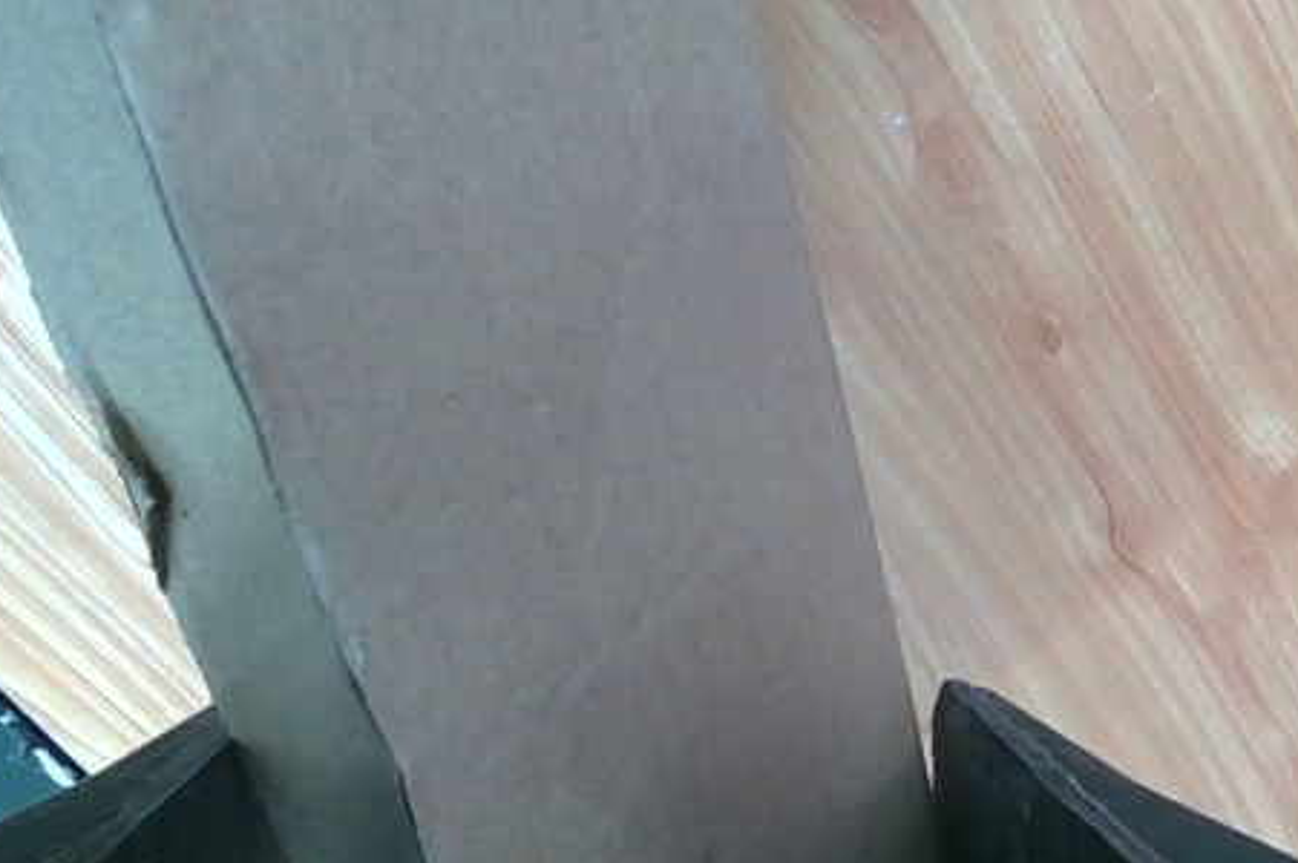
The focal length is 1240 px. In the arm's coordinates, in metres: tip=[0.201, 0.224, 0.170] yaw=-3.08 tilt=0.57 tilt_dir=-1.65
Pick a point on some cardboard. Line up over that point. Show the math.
Cardboard: pixel (375, 113)
Spot straight below the gripper: (562, 714)
Gap right in the picture ≈ -0.015 m
Gap up in the picture ≈ 0.068 m
Picture right, in the arm's axes = (cos(yaw), sin(yaw)) = (cos(-3.08), sin(-3.08)) = (-0.998, -0.062)
Picture up, in the arm's axes = (-sin(yaw), cos(yaw)) = (0.062, -0.998)
Move = gap right × picture right + gap up × picture up = -0.015 × (-0.998, -0.062) + 0.068 × (0.062, -0.998) = (0.019, -0.067) m
New position = tip + move = (0.201, 0.224) + (0.019, -0.067) = (0.220, 0.157) m
Length of the move = √(0.019² + (-0.067)²) = 0.070 m
Lined up before moving (within 0.02 m)? 0.070 ≥ 0.02, so no
